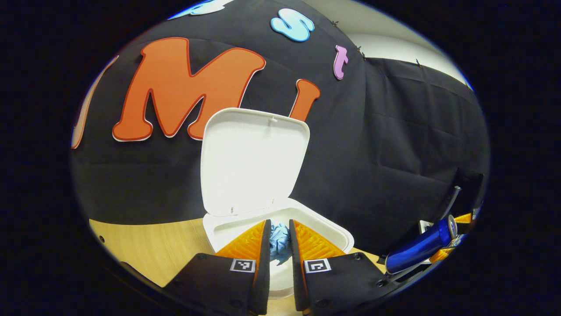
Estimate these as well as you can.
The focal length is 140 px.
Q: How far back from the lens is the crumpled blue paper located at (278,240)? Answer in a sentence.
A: In this image, the depth of the crumpled blue paper located at (278,240) is roughly 108 mm.
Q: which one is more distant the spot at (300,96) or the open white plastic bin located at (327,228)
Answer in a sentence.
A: Seen from the camera, of the spot at (300,96) and the open white plastic bin located at (327,228) the further one is the spot at (300,96).
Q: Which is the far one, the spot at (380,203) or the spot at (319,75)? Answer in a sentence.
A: Measured from the camera, the farther of the spot at (380,203) and the spot at (319,75) is the spot at (380,203).
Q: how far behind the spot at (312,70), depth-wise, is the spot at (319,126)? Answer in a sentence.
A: Depth-wise, the spot at (319,126) exceeds the spot at (312,70) by 175 mm.
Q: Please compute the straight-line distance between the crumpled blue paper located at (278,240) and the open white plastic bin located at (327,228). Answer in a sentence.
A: As the crow flies, the crumpled blue paper located at (278,240) to the open white plastic bin located at (327,228) is 193 mm.
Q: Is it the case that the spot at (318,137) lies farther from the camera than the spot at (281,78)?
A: Yes
